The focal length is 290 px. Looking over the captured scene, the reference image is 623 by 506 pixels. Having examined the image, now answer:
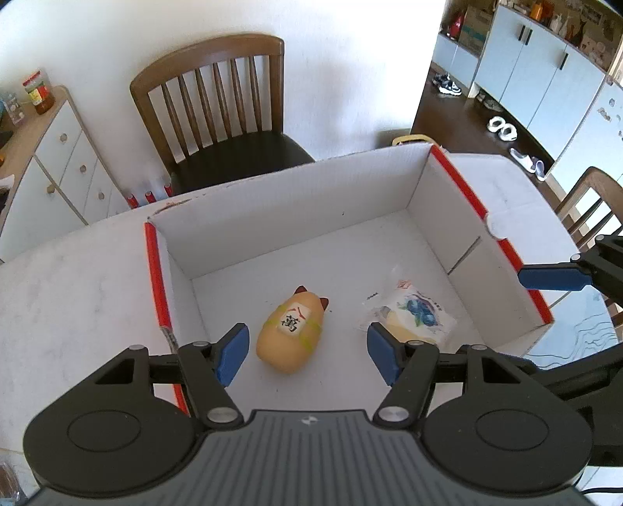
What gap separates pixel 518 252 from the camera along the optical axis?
0.327 m

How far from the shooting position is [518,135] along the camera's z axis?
1.647m

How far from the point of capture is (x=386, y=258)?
0.313 m

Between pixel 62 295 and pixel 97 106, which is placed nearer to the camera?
pixel 62 295

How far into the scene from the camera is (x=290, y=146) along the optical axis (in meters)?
0.872

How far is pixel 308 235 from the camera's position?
0.313 meters

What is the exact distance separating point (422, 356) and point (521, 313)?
187 millimetres

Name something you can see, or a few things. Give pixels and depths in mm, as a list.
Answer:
- tan cat-shaped toy [290,335]: 224 mm
- wooden chair [218,113]: 812 mm
- white cardboard box [296,202]: 261 mm

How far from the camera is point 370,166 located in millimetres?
255

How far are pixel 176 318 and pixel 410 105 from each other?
1224 millimetres

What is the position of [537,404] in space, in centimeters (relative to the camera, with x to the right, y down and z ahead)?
(5.9, 3.7, 5.0)

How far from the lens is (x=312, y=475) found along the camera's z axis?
1.65 inches

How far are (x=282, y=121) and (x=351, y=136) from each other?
0.361 meters

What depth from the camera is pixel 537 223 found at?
1.164 ft

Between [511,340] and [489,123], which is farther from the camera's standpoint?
[489,123]

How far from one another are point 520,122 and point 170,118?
86.49 inches

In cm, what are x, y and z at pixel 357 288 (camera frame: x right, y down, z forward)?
(5.1, 3.0, 29.6)

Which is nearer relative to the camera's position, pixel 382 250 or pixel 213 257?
pixel 213 257
